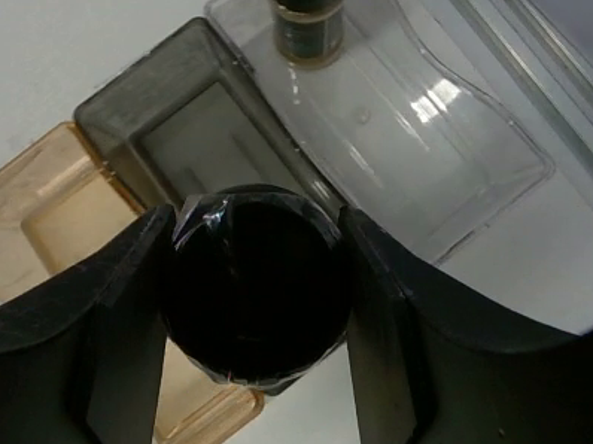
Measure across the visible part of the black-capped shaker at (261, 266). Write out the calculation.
Real size: about 3.9 cm
Edge pixels: (235, 383), (279, 188)
Apparent size = sqrt((279 - 235)^2 + (383 - 188)^2) = 200 px
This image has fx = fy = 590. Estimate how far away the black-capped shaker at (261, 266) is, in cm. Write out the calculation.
Distance = focal length * real size / apparent size = 590 * 3.9 / 200 = 11.5 cm
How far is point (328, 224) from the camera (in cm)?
12.3
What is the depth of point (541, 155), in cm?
31.7
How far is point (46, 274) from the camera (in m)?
0.328
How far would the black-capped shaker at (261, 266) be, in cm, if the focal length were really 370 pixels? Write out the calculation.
Distance = focal length * real size / apparent size = 370 * 3.9 / 200 = 7.2 cm
